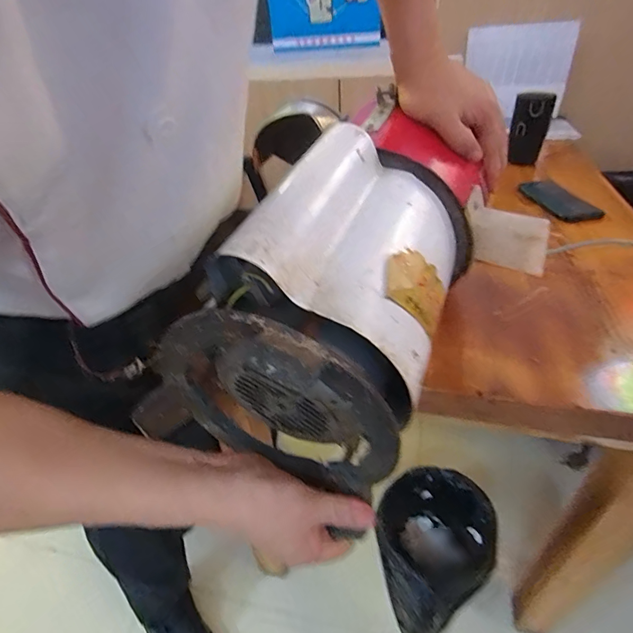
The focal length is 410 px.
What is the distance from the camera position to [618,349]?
1.524 feet

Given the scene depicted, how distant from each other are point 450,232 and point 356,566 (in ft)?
2.771

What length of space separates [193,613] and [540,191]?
1119 millimetres

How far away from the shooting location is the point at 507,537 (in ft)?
3.278

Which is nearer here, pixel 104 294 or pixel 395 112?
pixel 104 294

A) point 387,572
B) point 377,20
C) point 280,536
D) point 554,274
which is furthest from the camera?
point 377,20

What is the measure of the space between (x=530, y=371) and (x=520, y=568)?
789 millimetres

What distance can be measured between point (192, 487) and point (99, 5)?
0.291 meters

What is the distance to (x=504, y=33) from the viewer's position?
44.65 inches

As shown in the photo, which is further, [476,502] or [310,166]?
[476,502]

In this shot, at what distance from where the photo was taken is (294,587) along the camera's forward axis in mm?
938

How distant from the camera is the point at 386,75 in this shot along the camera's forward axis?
4.331 ft

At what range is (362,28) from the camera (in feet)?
4.213

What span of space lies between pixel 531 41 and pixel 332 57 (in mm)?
588

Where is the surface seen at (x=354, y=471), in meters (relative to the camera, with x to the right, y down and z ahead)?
(0.033, 0.133, 0.348)

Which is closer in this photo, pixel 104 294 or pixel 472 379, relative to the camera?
pixel 104 294

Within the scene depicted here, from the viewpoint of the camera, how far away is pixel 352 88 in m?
1.356

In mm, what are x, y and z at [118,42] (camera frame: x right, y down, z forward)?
(-91, -126, 187)

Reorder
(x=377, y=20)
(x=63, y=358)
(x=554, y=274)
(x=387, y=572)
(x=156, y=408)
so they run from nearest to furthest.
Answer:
1. (x=156, y=408)
2. (x=63, y=358)
3. (x=554, y=274)
4. (x=387, y=572)
5. (x=377, y=20)

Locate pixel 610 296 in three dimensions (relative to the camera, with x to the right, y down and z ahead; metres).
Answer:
(0.394, -0.027, 0.545)

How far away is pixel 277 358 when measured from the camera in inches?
8.86

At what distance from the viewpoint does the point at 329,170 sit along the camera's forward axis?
34.0 centimetres

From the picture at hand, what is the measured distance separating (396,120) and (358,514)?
39.1cm
